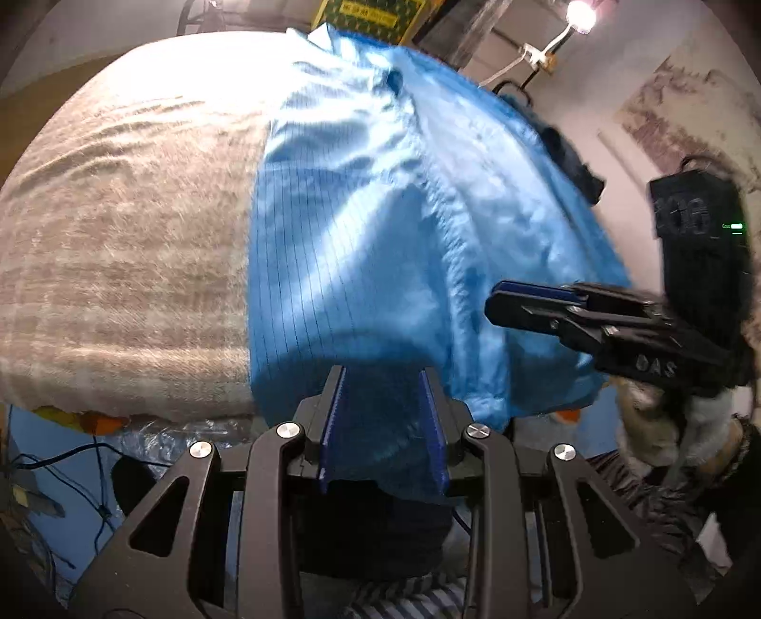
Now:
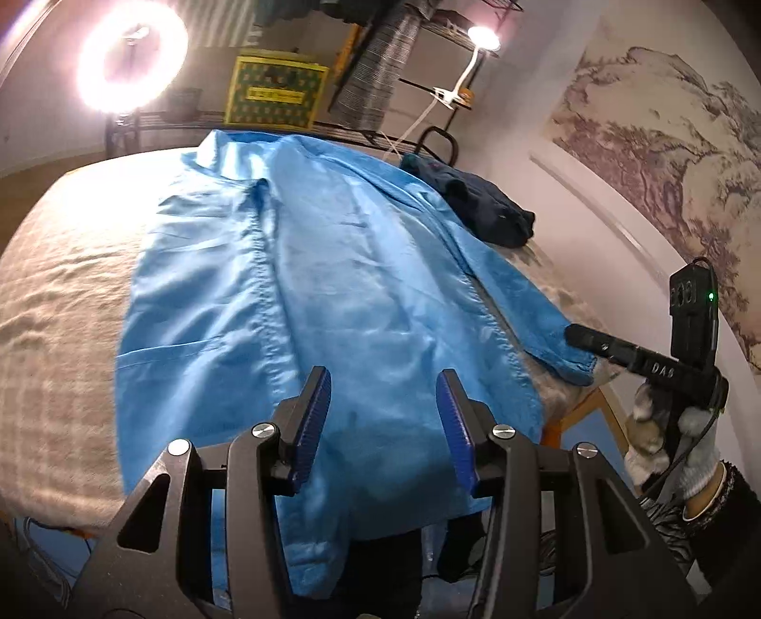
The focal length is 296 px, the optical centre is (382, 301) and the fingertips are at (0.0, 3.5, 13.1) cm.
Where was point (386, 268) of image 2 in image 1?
[506, 177]
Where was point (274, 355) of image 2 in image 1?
[446, 204]
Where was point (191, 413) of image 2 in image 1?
[370, 234]
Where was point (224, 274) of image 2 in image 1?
[372, 134]
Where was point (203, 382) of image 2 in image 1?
[385, 207]
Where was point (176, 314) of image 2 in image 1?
[328, 149]
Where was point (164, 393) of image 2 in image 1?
[328, 211]
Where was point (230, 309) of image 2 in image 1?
[393, 157]
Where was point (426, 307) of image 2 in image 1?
[544, 215]
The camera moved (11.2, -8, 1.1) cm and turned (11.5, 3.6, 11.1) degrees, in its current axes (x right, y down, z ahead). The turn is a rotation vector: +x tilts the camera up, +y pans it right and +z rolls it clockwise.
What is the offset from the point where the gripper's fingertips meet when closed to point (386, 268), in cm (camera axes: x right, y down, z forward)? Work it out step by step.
Match in image 1: (506, 177)
Lens distortion: too large to triangulate
Depth ≈ 38.3 cm
Right of the camera = (x - centre x) · depth / focal length = (386 - 382) · 38.3 / 296 = 0.5 cm
Down from the camera = (y - centre y) · depth / focal length = (268 - 301) · 38.3 / 296 = -4.3 cm
Offset = (right, down, depth) - fingertips = (0.5, -4.3, 38.3) - (0.0, 3.5, 13.1) = (0.5, -7.8, 25.2) cm
Between the fingers? no
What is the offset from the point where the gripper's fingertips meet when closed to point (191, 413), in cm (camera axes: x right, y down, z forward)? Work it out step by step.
Match in image 1: (370, 234)
Lens distortion: too large to triangulate
Depth ≈ 16.3 cm
Right of the camera ≈ -13.2 cm
Down from the camera ≈ 7.8 cm
Offset = (right, down, depth) - fingertips = (-13.2, 7.8, 16.3) - (0.0, 3.5, 13.1) = (-13.2, 4.3, 3.2) cm
Between the fingers? no
